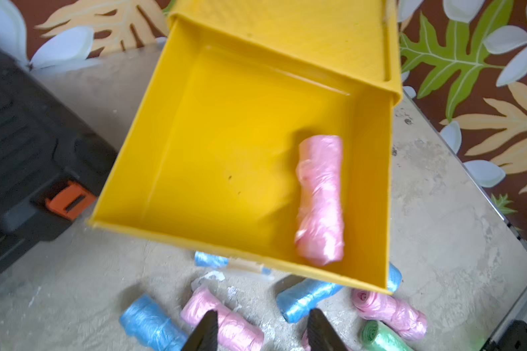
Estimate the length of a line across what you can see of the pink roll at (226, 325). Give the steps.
Actual size ~ 10.2 cm
Edge pixels: (189, 299), (260, 349)
Size in pixels = sqrt((260 - 189)**2 + (349 - 299)**2) = 87 px
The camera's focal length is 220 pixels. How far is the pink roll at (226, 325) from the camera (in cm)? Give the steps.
Depth = focal length * actual size / size in pixels = 220 * 10.2 / 87 = 25.8 cm
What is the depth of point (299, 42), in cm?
17.7
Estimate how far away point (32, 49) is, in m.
0.357
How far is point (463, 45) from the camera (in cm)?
46.5
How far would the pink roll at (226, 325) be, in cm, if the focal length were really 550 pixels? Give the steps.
Depth = focal length * actual size / size in pixels = 550 * 10.2 / 87 = 64.5 cm
